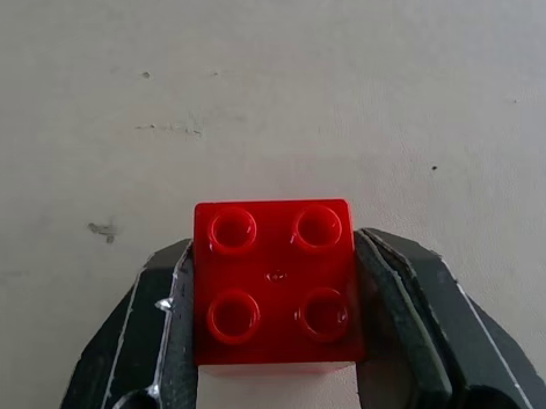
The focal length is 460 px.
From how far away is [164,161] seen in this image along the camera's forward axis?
0.419 ft

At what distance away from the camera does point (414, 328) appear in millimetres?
65

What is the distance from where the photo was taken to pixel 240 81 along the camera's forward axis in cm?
13.8

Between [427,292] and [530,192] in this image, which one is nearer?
[427,292]

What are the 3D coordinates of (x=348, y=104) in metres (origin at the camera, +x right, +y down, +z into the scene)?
(0.022, -0.029, 0.136)

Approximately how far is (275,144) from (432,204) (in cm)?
4.5

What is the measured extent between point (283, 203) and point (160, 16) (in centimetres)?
9.3

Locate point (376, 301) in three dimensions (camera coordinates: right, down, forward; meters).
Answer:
(0.016, 0.016, 0.075)

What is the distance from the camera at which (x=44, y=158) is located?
0.417 ft

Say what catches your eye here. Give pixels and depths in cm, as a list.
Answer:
- red cube (274,284): 8.5 cm

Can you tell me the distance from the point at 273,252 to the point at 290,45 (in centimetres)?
8.2

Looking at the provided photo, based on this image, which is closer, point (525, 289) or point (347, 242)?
point (347, 242)

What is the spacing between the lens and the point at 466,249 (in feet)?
0.39

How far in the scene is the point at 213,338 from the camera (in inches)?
3.21

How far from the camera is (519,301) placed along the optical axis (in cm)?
11.5

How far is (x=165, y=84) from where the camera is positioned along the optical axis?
137mm

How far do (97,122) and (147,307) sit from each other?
83 mm

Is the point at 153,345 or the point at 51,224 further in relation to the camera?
the point at 51,224
